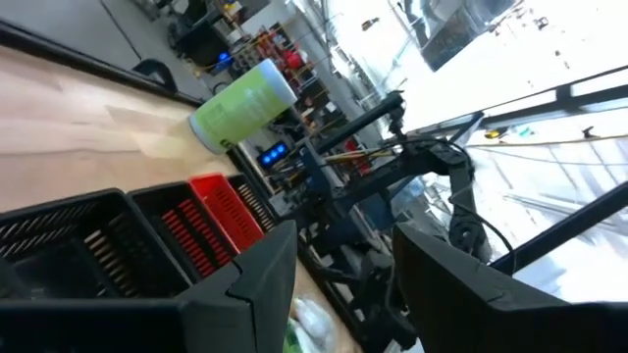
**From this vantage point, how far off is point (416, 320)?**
3.5 inches

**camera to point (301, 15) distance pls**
176.3 inches

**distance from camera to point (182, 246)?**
16.0 inches

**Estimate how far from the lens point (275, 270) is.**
2.9 inches

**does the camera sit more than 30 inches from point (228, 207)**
Nope

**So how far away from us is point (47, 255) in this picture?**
10.3 inches

